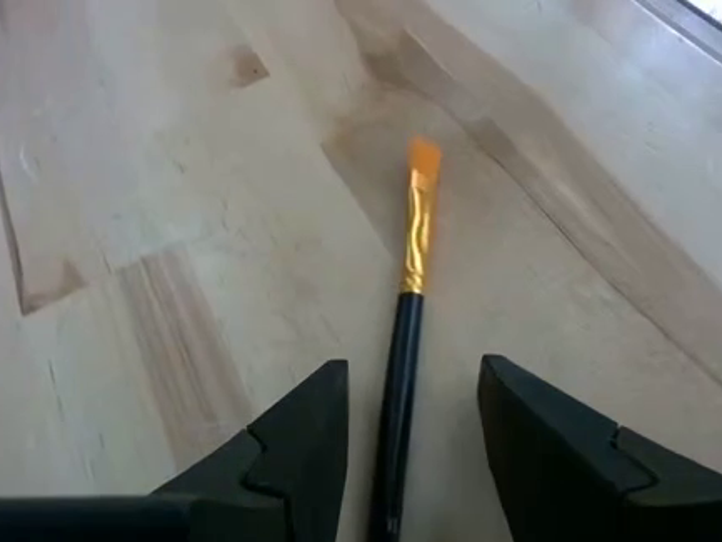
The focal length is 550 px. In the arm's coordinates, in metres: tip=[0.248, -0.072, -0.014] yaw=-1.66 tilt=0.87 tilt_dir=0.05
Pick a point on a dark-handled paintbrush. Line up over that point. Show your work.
Dark-handled paintbrush: pixel (404, 354)
Spot straight below the gripper: (429, 400)
Error right in the picture ≈ -0.005 m
Error up in the picture ≈ 0.010 m
Picture right, in the arm's axes = (cos(yaw), sin(yaw)) = (cos(-1.66), sin(-1.66)) = (-0.089, -0.996)
Picture up, in the arm's axes = (-sin(yaw), cos(yaw)) = (0.996, -0.089)
Move = error right × picture right + error up × picture up = -0.005 × (-0.089, -0.996) + 0.010 × (0.996, -0.089) = (0.010, 0.004) m
Target = tip + move = (0.248, -0.072) + (0.010, 0.004) = (0.258, -0.068) m
Length of the move = √(0.010² + 0.004²) = 0.011 m
Lined up before the move (within 0.02 m)? 0.011 < 0.02, so yes
